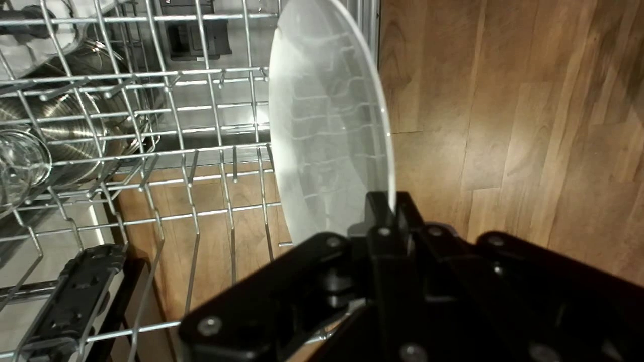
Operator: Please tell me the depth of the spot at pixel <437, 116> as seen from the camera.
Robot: The range from the camera to the spot at pixel <437, 116> is 1.095 meters.
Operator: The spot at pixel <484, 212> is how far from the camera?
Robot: The distance from the camera to the spot at pixel <484, 212> is 1.268 meters.
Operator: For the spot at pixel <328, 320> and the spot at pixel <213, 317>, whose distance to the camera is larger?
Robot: Between the spot at pixel <328, 320> and the spot at pixel <213, 317>, the greater distance from the camera belongs to the spot at pixel <328, 320>.
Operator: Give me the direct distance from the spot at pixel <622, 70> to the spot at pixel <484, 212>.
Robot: Going straight from the spot at pixel <622, 70> to the spot at pixel <484, 212> covers 0.602 meters.
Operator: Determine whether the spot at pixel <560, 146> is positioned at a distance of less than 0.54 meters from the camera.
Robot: no
